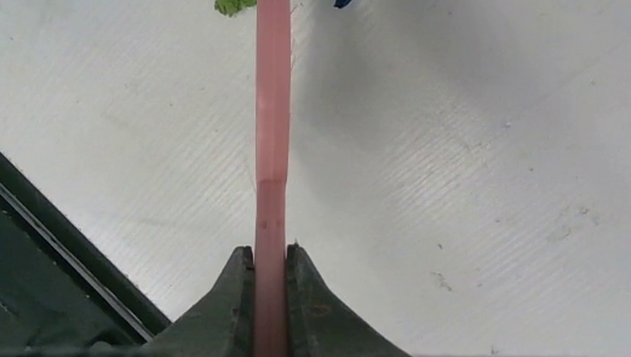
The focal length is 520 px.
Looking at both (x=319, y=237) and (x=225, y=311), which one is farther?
(x=319, y=237)

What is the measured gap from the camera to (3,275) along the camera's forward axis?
38.0 centimetres

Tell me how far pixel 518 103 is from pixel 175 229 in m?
0.231

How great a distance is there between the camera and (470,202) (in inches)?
12.85

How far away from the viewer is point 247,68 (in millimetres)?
321

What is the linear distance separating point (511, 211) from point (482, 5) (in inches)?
4.78

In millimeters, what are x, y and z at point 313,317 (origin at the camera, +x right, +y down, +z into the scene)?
(-1, 24, 90)

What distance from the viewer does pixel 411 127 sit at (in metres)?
0.319

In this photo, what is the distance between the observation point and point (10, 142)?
0.351 meters

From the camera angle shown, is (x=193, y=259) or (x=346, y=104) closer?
(x=346, y=104)

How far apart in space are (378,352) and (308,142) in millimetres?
256

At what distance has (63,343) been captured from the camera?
15.27 inches

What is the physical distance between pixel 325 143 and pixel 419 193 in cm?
6.6

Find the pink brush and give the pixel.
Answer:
[273, 81]

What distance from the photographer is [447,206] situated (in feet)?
1.078

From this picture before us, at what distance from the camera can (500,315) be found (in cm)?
34.2

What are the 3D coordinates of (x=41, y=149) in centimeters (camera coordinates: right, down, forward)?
(-19.2, -2.1, 34.9)

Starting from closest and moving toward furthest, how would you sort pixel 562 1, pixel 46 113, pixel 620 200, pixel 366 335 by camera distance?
pixel 366 335
pixel 562 1
pixel 620 200
pixel 46 113
